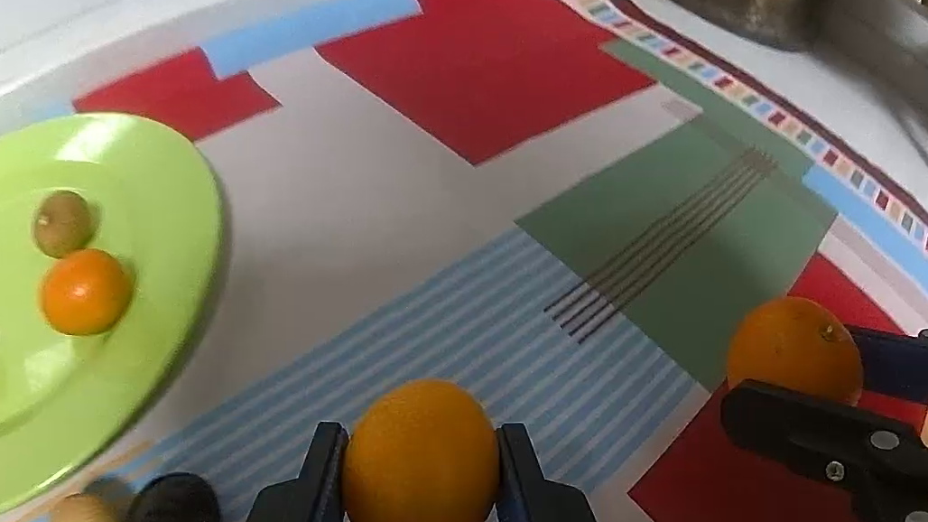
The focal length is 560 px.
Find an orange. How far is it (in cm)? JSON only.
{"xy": [418, 473], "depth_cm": 9.7}
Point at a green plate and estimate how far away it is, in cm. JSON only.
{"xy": [47, 400], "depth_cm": 16.2}
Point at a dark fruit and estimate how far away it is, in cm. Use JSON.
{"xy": [172, 514], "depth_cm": 13.0}
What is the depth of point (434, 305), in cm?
20.4
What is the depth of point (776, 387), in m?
0.114
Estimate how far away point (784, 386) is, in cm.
11.7
